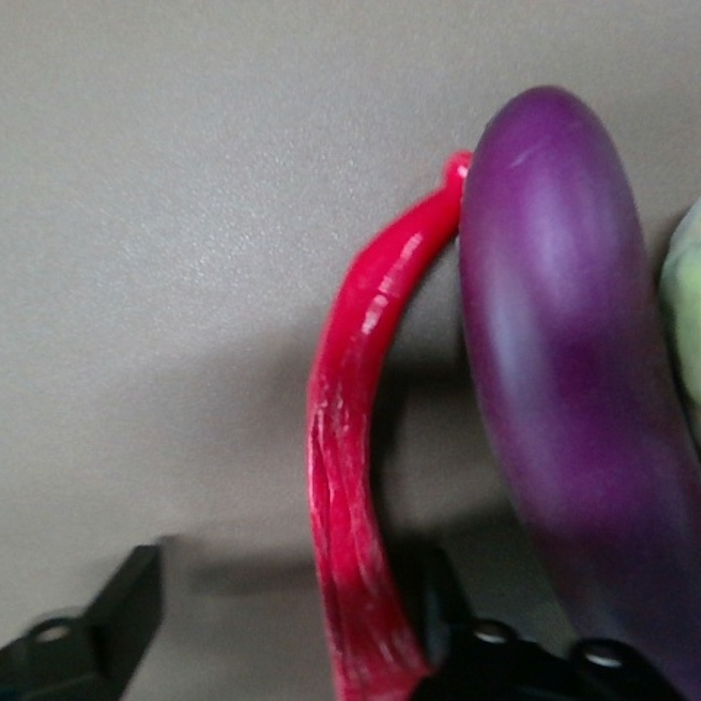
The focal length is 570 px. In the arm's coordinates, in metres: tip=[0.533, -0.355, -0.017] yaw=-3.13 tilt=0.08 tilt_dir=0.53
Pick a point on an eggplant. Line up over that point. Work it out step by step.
Eggplant: at (568, 409)
Spot straight below the gripper: (288, 570)
Gap right in the image ≈ 0.060 m
Gap up in the image ≈ 0.058 m
Image right, in the arm's axes = (cos(yaw), sin(yaw)) = (cos(-3.13), sin(-3.13)) = (-1.000, -0.012)
Image up, in the arm's axes = (-sin(yaw), cos(yaw)) = (0.012, -1.000)
Move = gap right × image right + gap up × image up = 0.060 × (-1.000, -0.012) + 0.058 × (0.012, -1.000) = (-0.059, -0.059) m
Goal = tip + move = (0.533, -0.355) + (-0.059, -0.059) = (0.474, -0.414) m
Distance to move = √((-0.059)² + (-0.059)²) = 0.083 m
Lined up to begin with (within 0.02 m)? 0.083 ≥ 0.02, so no
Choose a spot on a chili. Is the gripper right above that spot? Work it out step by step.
Chili: at (355, 482)
Spot straight below the gripper: (288, 570)
Gap right in the image ≈ 0.020 m
Gap up in the image ≈ 0.035 m
Image right, in the arm's axes = (cos(yaw), sin(yaw)) = (cos(-3.13), sin(-3.13)) = (-1.000, -0.012)
Image up, in the arm's axes = (-sin(yaw), cos(yaw)) = (0.012, -1.000)
Move = gap right × image right + gap up × image up = 0.020 × (-1.000, -0.012) + 0.035 × (0.012, -1.000) = (-0.020, -0.035) m
Goal = tip + move = (0.533, -0.355) + (-0.020, -0.035) = (0.513, -0.390) m
Distance to move = √((-0.020)² + (-0.035)²) = 0.040 m
Lined up (within 0.02 m)? 0.040 ≥ 0.02, so no
